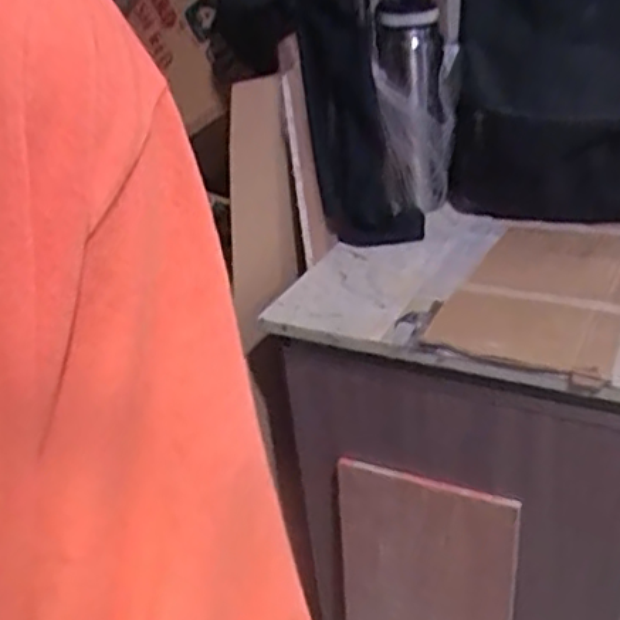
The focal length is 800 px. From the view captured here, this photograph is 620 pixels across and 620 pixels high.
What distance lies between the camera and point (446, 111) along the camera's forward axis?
93.4 cm

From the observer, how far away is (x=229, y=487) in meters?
0.23

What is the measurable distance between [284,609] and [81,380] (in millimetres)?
112

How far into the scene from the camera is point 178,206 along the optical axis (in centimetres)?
22.2

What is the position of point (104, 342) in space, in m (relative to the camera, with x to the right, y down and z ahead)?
(-0.052, 0.008, 0.205)

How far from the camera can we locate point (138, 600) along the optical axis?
0.23 m

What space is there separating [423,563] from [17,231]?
0.81 meters

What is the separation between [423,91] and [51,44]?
79.7 cm

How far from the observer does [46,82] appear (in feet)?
0.60

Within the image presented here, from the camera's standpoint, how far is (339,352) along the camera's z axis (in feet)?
2.69

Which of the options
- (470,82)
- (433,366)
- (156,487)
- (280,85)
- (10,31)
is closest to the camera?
(10,31)

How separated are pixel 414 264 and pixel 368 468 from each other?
0.23m

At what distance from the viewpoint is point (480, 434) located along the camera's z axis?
0.79 meters

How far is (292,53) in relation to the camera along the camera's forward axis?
0.83 m

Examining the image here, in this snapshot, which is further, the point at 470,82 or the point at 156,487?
the point at 470,82

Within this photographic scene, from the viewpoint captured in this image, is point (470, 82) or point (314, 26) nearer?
point (314, 26)

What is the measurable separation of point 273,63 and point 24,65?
675 mm

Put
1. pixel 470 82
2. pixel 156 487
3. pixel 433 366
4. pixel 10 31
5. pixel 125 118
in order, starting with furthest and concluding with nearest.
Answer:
pixel 470 82 → pixel 433 366 → pixel 156 487 → pixel 125 118 → pixel 10 31

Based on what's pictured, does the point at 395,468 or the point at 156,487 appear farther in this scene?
the point at 395,468

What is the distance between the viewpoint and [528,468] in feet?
2.57

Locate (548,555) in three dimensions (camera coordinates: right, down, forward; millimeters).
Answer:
(253, 260, 827)

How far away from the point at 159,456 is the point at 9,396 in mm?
51

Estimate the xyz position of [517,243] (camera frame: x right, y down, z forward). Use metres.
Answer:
(0.238, -0.076, 0.913)
